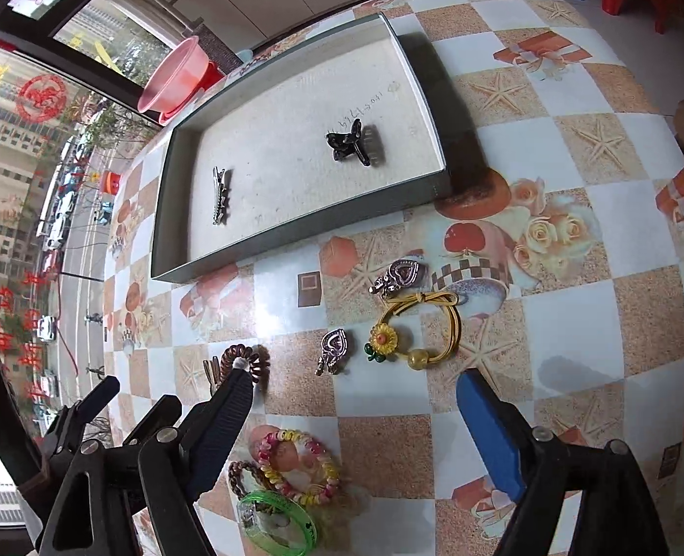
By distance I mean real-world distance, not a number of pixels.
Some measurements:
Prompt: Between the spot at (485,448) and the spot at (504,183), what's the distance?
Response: 16.4 cm.

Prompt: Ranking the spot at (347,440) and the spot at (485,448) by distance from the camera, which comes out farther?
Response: The spot at (347,440).

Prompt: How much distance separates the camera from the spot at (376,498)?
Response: 17.1 cm.

